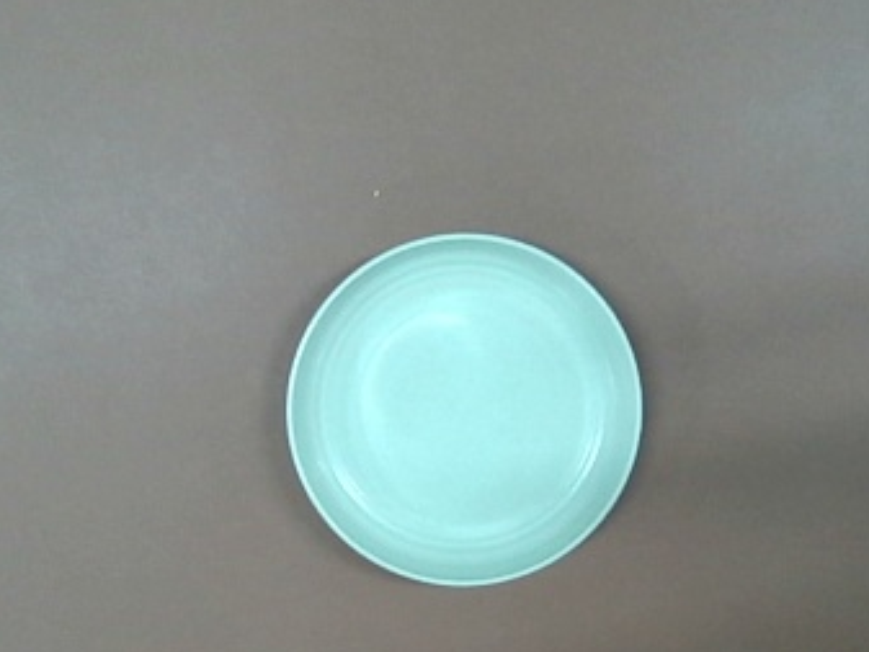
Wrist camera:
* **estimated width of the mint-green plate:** 18.7 cm
